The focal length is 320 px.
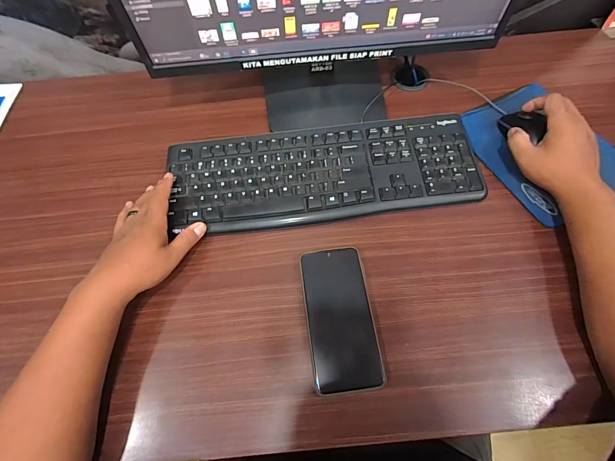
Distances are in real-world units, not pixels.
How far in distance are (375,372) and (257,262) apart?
0.192m

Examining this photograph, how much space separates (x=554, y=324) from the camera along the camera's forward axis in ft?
1.232

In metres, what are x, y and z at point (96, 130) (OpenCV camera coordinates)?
(-0.334, -0.158, 0.506)

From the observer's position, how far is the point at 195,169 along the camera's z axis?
0.458m

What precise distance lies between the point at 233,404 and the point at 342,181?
1.004 ft

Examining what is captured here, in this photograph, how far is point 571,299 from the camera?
0.383 meters

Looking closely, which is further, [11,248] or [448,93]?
[448,93]

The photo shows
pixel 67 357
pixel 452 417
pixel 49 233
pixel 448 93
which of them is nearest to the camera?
pixel 67 357

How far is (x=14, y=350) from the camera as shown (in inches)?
15.68

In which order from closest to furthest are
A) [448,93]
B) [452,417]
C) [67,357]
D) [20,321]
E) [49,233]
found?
[67,357] < [452,417] < [20,321] < [49,233] < [448,93]

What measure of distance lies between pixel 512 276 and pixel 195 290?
1.314 ft

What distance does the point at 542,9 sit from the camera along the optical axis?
57.2cm

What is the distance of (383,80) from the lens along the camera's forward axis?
1.805 feet

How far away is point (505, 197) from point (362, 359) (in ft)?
0.981

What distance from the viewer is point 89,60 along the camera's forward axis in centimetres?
58.3

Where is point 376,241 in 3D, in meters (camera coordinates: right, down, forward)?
(0.091, 0.015, 0.419)

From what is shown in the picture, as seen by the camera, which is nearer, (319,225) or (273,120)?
(319,225)

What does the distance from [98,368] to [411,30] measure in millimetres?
562

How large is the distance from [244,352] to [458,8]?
1.675ft

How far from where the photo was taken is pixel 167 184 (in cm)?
42.4

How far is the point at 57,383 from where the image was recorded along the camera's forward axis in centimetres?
29.9

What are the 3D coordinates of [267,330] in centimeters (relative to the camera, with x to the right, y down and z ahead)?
(-4.7, 12.0, 38.3)

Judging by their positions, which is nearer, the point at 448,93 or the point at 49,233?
the point at 49,233
